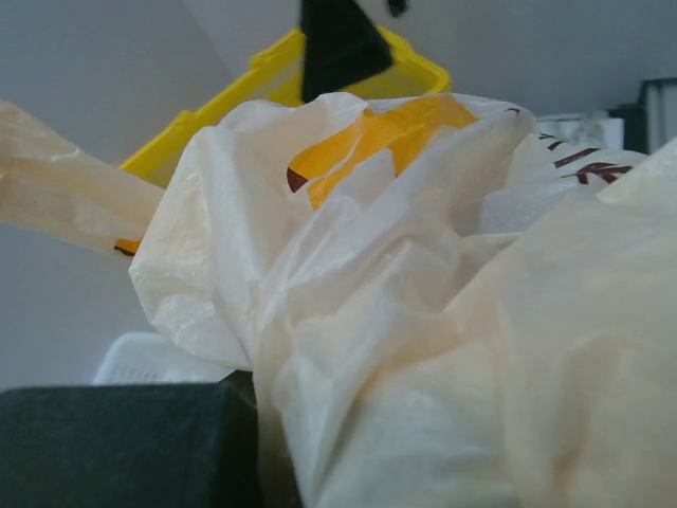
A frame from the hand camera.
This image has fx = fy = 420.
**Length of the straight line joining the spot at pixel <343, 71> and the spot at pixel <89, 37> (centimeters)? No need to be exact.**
57 cm

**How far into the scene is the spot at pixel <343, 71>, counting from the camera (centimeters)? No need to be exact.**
28 cm

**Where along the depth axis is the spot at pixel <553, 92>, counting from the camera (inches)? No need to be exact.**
27 in

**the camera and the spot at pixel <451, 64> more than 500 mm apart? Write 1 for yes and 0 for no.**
1

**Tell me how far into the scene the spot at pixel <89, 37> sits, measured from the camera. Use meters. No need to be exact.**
0.63 m

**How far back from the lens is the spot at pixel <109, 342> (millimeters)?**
687 mm

